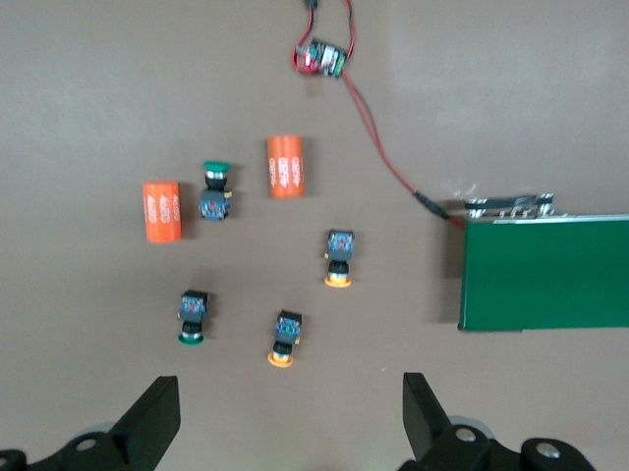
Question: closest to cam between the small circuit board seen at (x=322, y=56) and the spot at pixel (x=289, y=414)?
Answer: small circuit board seen at (x=322, y=56)

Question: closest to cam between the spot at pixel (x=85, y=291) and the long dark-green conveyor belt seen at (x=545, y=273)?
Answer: long dark-green conveyor belt seen at (x=545, y=273)

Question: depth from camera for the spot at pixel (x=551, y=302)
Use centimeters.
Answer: 49

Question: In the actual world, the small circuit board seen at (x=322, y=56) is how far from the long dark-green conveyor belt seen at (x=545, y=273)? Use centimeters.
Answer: 40

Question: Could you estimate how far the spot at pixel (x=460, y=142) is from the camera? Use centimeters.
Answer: 52

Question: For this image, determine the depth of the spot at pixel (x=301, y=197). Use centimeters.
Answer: 54

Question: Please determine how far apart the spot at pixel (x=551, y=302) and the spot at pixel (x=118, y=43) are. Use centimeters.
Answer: 67

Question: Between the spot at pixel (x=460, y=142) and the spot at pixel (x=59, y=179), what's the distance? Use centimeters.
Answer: 57

